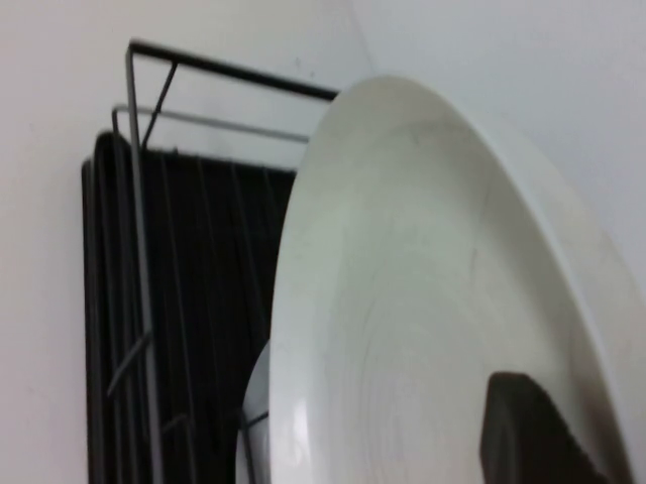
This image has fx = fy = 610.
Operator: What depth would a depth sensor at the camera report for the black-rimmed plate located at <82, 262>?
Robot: Not in view.
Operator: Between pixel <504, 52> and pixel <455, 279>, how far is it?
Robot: Roughly 408 mm.
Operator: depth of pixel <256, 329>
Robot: Roughly 443 mm.
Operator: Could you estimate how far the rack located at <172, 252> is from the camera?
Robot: Roughly 444 mm.
